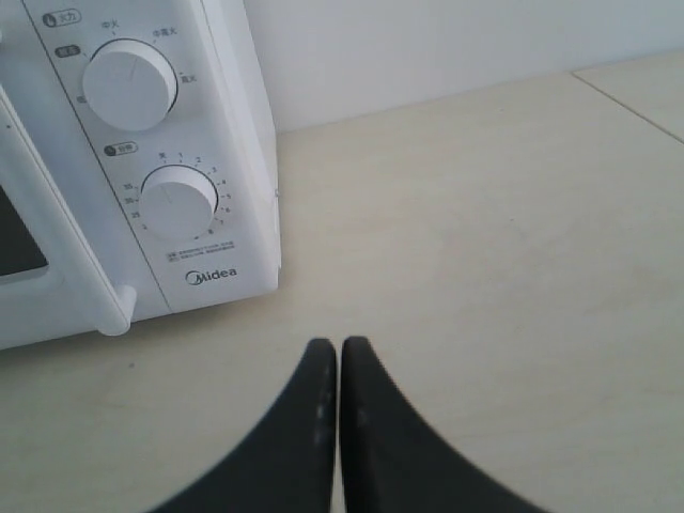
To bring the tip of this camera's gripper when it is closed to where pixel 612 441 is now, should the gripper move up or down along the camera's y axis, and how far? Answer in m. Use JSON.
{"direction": "down", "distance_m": 0.075}

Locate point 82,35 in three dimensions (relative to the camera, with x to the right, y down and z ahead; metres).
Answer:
(-0.134, -0.104, 0.277)

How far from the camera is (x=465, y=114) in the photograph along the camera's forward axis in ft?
2.070

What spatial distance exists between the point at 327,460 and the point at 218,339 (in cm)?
33.1

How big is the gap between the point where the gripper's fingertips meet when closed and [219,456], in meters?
0.224

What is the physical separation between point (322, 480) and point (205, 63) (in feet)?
0.890

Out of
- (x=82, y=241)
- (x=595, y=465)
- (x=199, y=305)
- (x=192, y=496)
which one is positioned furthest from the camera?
(x=199, y=305)

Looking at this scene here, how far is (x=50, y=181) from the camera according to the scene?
29.2cm

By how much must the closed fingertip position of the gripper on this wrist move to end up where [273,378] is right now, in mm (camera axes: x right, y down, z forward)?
(-44, 63, 230)

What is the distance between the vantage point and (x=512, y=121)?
59.5cm

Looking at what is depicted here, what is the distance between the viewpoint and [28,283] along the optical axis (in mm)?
346

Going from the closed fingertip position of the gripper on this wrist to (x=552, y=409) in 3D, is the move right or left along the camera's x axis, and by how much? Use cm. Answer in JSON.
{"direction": "right", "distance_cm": 11.9}

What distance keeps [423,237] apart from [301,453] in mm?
383

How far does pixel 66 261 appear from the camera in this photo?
31.8cm

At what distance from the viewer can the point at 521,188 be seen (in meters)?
0.483

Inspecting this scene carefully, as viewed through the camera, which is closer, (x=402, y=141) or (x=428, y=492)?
(x=428, y=492)

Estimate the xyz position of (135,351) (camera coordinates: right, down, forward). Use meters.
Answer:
(-0.153, 0.086, 0.396)

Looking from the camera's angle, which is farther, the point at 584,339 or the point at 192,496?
the point at 584,339

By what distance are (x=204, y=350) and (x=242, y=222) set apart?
0.331 ft

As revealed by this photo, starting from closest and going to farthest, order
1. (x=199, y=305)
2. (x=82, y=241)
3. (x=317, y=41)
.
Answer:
(x=82, y=241), (x=199, y=305), (x=317, y=41)

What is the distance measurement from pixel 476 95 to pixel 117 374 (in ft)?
1.705

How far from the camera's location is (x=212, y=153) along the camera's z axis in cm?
32.3

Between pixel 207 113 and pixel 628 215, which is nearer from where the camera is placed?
pixel 207 113

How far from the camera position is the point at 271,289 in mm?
394

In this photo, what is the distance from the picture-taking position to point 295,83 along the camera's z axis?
642 millimetres

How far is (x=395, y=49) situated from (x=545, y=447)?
487mm

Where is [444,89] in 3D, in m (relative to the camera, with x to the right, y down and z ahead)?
(0.132, -0.185, 0.669)
